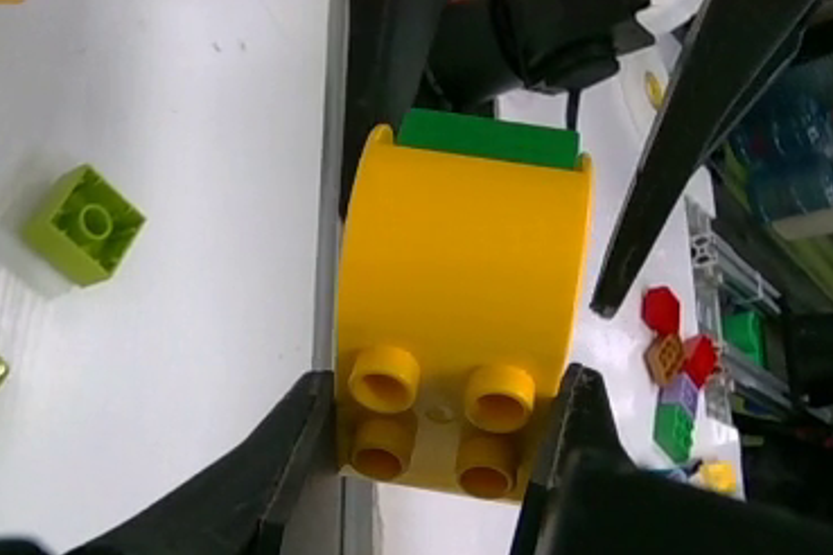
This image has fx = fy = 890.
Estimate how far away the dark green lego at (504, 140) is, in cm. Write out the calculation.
Physical size ≈ 2.7 cm
Edges: (402, 126), (579, 151)
Size in the image = √((579 − 402)² + (151 − 126)²) = 179 px
Distance = focal length × physical size / size in the image = 890 × 2.7 / 179 = 13.4 cm
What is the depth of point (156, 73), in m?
0.394
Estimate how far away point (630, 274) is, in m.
0.168
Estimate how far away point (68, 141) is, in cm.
35.0
